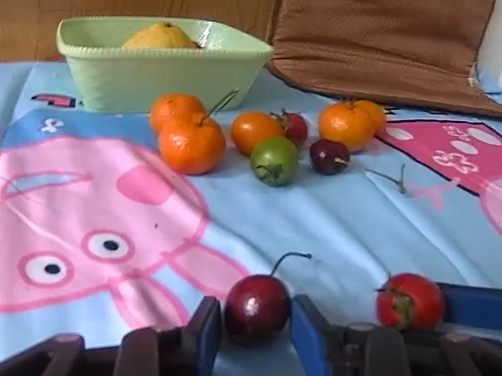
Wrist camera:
[request] From the camera's viewpoint, on which side of the yellow citrus fruit at x=158, y=37 is the dark red cherry at x=257, y=311 located: left or right?
[reply] Right.
[request] To carry something from the green tomato at x=275, y=160 over to the yellow citrus fruit at x=158, y=37, which direction in the camera image does the arm travel, right or left?
[reply] Left.
[request] Does the dark red cherry at x=257, y=311 fail to be nearer the camera than the green tomato at x=275, y=160?
[reply] No.
[request] Suppose a fan blew on the pale green bowl at x=161, y=77 from the side that faces the centre of the picture. Which way would it get pushed, left or right?
[reply] Left.
[request] Sweeping your gaze up the frame from its lower edge, which would you notice first, the dark red cherry at x=257, y=311 or the green tomato at x=275, y=160?
[reply] The dark red cherry.
